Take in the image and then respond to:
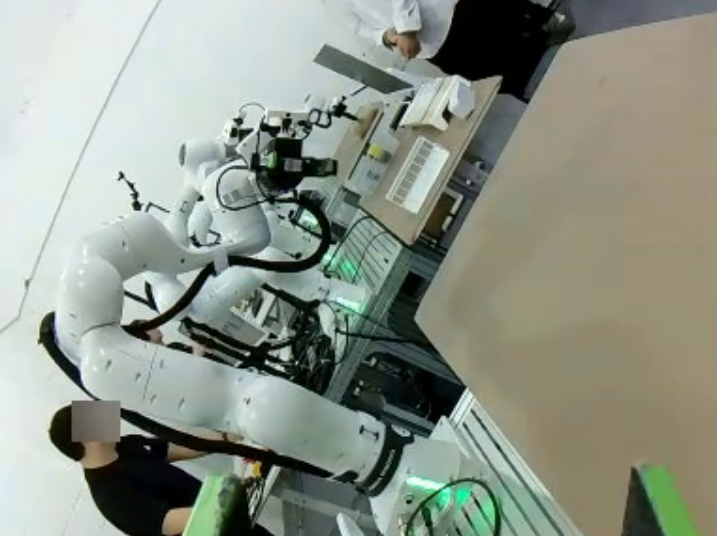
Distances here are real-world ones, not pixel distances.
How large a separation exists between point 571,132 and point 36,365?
154.36 inches

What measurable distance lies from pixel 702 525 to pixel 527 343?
0.400m

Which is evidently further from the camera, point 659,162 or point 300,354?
point 300,354

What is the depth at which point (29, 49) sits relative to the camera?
3493mm

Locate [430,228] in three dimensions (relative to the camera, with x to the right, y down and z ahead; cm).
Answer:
(20.8, -11.6, 198.8)

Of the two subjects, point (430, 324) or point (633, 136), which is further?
point (430, 324)

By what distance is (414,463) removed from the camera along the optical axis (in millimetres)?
1087

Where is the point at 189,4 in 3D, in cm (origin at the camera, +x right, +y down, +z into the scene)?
(-96.4, -147.6, 357.2)

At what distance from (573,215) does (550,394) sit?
26.7 cm

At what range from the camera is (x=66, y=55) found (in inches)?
139.70

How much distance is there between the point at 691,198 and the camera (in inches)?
25.64

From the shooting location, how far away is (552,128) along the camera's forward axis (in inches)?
42.30

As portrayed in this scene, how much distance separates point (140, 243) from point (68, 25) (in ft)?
10.018

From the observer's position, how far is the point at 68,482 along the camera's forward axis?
3.136 meters

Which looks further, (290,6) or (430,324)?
(290,6)

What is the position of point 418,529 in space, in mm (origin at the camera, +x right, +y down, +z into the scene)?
(98, 442, 1094)

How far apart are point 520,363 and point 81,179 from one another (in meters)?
3.539

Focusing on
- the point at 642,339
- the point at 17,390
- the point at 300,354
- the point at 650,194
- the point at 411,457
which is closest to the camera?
the point at 642,339

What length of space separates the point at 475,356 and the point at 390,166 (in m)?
1.701

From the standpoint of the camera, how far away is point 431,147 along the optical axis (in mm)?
2206

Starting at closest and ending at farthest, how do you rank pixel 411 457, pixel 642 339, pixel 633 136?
pixel 642 339 < pixel 633 136 < pixel 411 457

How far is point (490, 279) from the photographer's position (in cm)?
103.1

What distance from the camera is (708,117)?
0.682m
